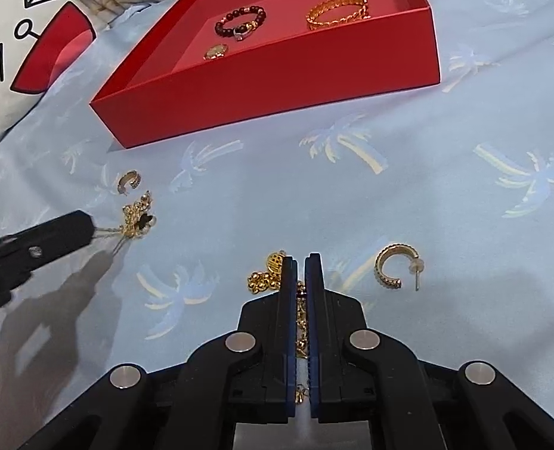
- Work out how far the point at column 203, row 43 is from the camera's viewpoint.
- About 35.4 centimeters
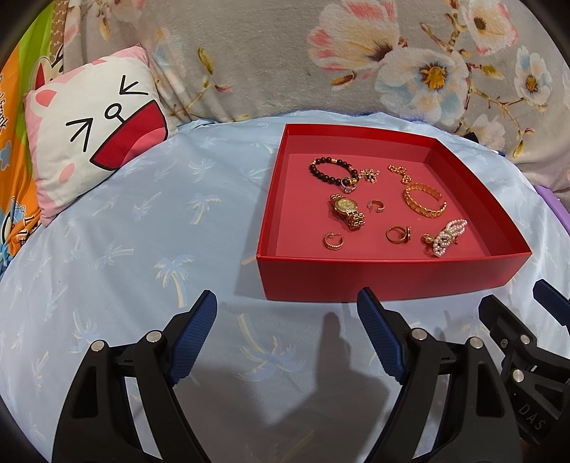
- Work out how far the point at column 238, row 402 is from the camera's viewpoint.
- About 9.5 centimeters
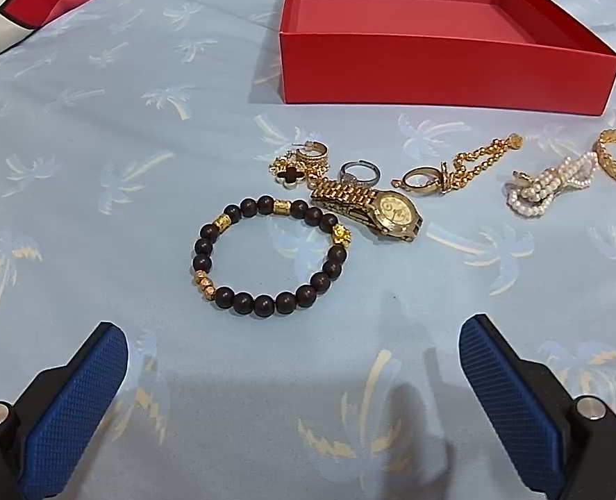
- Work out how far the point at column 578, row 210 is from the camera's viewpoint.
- About 19.3 centimeters
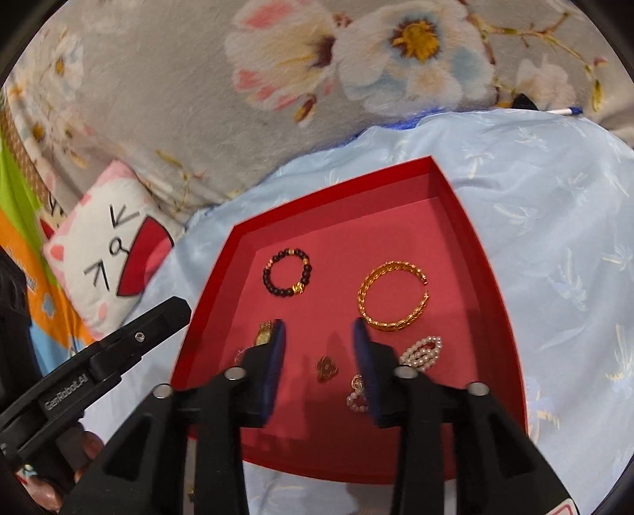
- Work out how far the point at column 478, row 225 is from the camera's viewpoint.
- About 18.0 centimeters
